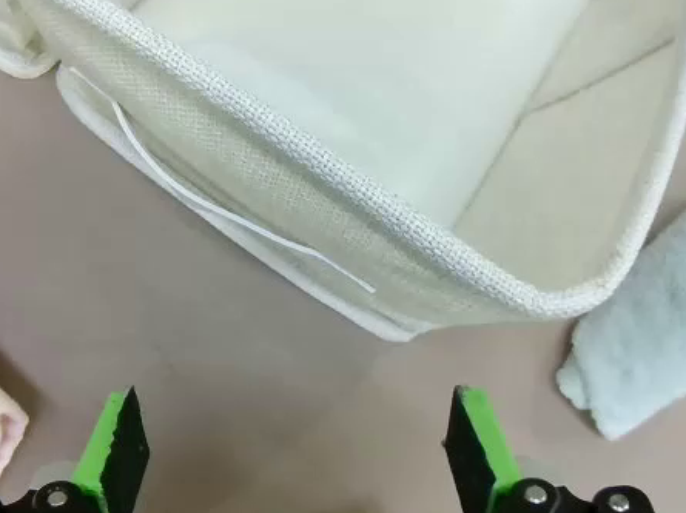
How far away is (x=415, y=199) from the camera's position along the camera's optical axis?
0.273 meters

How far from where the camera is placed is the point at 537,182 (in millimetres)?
216

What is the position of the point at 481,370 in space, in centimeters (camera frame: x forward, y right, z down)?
(27.2, 7.1, 5.7)

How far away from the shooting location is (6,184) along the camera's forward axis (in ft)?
0.760

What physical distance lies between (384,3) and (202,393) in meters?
0.225

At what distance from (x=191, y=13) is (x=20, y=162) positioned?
0.115 metres

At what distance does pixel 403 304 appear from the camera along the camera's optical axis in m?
0.192

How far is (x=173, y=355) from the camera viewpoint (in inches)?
9.45

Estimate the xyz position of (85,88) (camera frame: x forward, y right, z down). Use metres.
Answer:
(0.224, -0.114, -0.076)

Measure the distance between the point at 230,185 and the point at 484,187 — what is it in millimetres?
147

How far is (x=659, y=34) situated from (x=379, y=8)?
0.153m

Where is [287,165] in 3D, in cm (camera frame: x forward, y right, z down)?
(12.6, -1.2, -2.1)

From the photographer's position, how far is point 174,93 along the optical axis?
12.8 centimetres

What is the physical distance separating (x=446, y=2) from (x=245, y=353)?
8.78 inches

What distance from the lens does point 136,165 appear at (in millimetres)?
243

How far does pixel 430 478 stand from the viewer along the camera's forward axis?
25.9 cm

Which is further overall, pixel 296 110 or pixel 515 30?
pixel 515 30

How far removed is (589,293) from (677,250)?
176 mm

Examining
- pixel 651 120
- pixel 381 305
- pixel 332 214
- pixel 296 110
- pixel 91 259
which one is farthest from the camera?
pixel 296 110

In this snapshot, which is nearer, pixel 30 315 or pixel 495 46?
pixel 30 315

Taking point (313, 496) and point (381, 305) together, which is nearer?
point (381, 305)

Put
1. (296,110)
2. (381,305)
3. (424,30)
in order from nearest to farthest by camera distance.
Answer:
(381,305) → (296,110) → (424,30)

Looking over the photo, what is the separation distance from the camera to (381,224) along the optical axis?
0.125 metres
